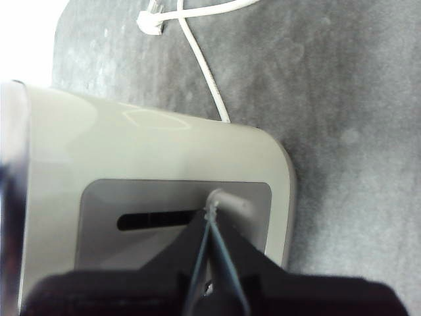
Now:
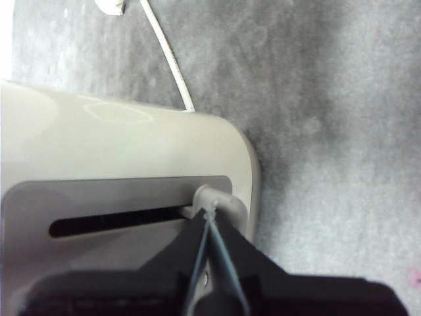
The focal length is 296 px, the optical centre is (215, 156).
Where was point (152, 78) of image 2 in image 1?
[189, 93]
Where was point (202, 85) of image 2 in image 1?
[238, 98]
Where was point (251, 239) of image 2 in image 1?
[287, 247]
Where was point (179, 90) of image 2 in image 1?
[215, 103]
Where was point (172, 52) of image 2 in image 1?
[209, 68]
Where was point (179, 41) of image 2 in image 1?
[216, 58]
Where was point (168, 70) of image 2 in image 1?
[204, 85]
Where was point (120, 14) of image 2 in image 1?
[158, 33]
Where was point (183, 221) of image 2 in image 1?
hidden
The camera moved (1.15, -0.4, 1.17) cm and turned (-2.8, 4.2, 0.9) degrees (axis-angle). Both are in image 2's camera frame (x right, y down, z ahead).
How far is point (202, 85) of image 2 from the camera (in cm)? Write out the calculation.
In image 1: (238, 98)
Lens distortion: small
Without the rotation = (238, 98) rotated by (2.8, -4.2, -0.9) degrees = (215, 83)
Shift in x = 215 − 202 = 13 px
Pixels from centre = 215 − 215 = 0 px
Depth = (focal length × move right − pixels from centre × move ahead) ÷ shift = (296 × 1.15 − 0 × 1.17) ÷ 13 = (340.4 − 0) ÷ 13 = 340.4 ÷ 13 = 26.2 cm
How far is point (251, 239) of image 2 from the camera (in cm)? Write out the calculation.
In image 1: (287, 247)
Lens distortion: small
Without the rotation = (287, 247) rotated by (2.8, -4.2, -0.9) degrees = (265, 229)
Shift in x = 265 − 251 = 14 px
Pixels from centre = 265 − 215 = 50 px
Depth = (focal length × move right − pixels from centre × move ahead) ÷ shift = (296 × 1.15 − 50 × 1.17) ÷ 14 = (340.4 − 58.5) ÷ 14 = 281.9 ÷ 14 = 20.1 cm
